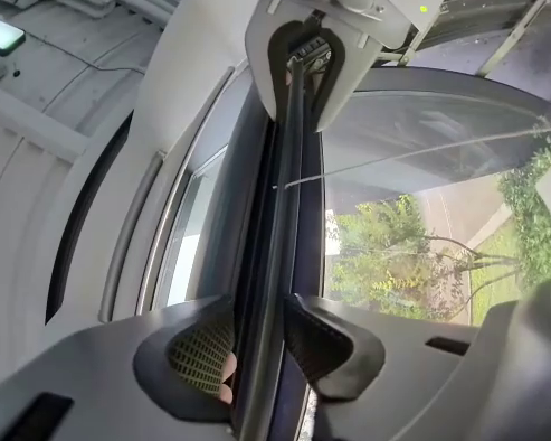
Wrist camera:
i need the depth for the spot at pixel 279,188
155 mm.

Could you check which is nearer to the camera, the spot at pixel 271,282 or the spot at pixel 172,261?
The spot at pixel 271,282.

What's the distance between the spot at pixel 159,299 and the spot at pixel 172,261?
166 mm.

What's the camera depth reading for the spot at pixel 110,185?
518 mm.

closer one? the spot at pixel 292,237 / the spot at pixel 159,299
The spot at pixel 292,237.

